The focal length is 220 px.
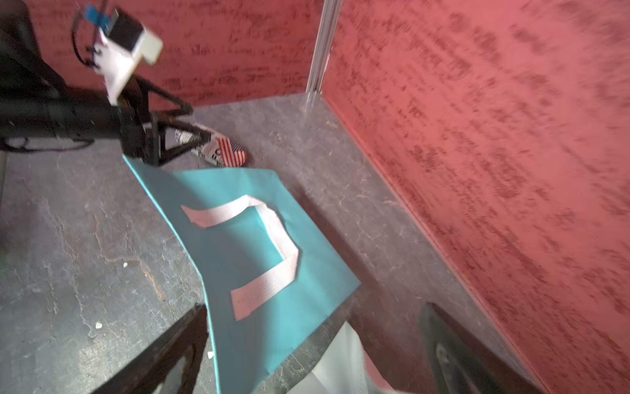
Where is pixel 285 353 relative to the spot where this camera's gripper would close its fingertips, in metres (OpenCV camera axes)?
(-0.027, 0.105, 0.135)

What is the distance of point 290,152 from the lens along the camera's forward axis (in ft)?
1.84

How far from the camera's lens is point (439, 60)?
0.41 metres

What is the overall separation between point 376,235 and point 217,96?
0.56 m

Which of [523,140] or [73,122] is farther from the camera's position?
[523,140]

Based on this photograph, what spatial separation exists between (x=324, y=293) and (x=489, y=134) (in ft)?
1.20

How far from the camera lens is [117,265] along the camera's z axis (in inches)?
13.92

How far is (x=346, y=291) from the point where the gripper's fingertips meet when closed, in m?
0.22

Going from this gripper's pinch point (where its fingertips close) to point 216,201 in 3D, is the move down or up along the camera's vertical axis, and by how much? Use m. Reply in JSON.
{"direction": "up", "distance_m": 0.039}

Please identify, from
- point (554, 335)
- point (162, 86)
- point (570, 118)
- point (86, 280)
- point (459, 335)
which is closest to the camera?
point (459, 335)

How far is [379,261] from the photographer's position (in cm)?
45.7

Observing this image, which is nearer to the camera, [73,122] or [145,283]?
[73,122]

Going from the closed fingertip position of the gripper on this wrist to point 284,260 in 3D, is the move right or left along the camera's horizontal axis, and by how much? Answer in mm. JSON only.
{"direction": "left", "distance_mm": 36}

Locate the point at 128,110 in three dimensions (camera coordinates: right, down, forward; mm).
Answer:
(-224, -94, 270)

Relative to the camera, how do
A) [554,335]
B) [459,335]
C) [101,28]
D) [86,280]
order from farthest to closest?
[554,335], [86,280], [101,28], [459,335]

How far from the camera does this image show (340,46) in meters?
0.63

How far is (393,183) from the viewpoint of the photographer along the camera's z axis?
590 mm

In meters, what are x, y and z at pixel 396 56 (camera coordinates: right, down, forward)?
(0.187, -0.279, 0.484)

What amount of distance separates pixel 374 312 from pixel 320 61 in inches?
25.73

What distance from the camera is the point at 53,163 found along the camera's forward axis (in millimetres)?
417

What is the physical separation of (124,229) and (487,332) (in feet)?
2.27

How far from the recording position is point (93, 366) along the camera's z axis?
289 mm

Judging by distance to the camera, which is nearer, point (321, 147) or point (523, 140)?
point (523, 140)

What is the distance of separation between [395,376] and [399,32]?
0.60 metres

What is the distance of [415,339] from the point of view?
1.286 feet

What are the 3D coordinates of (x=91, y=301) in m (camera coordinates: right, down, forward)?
(-0.322, 0.149, 0.323)

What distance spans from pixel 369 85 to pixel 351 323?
513 millimetres
